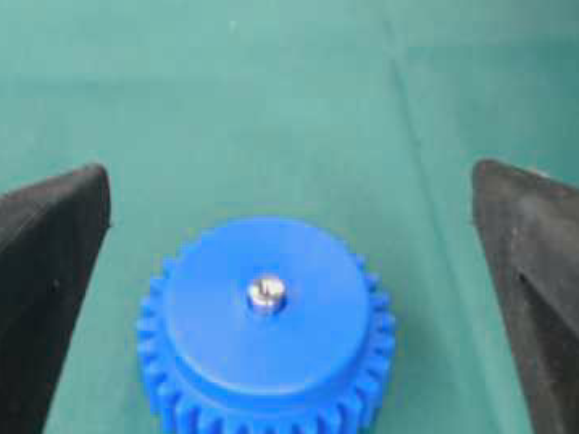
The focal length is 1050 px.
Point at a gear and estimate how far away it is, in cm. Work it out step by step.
Location: (266, 326)
Opposite edges: (137, 347), (394, 347)
Span in pixels = 394 - 137 = 257 px
True span: about 8.8 cm
Depth = focal length * true span / span in pixels = 1050 * 8.8 / 257 = 36.0 cm
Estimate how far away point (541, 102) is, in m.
0.478
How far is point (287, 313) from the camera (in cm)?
35.2
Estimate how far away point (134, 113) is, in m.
0.460
